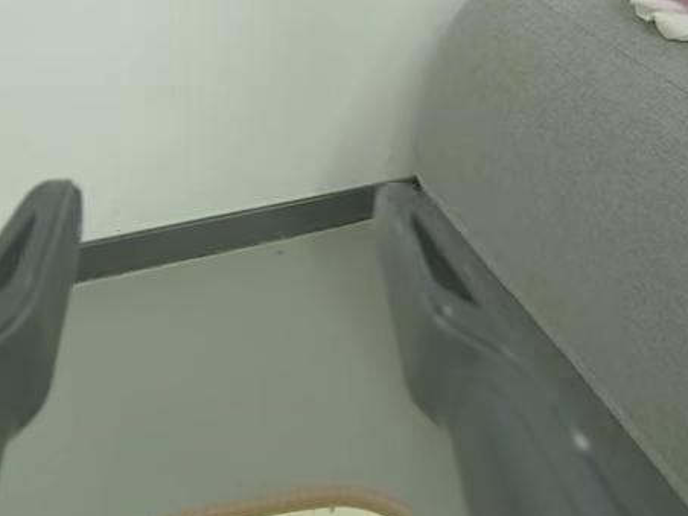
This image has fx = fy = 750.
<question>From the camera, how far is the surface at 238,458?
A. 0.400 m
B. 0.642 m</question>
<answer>B</answer>
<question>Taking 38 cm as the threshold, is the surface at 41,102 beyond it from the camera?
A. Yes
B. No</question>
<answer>A</answer>
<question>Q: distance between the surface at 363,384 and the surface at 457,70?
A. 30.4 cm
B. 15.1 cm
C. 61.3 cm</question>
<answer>A</answer>
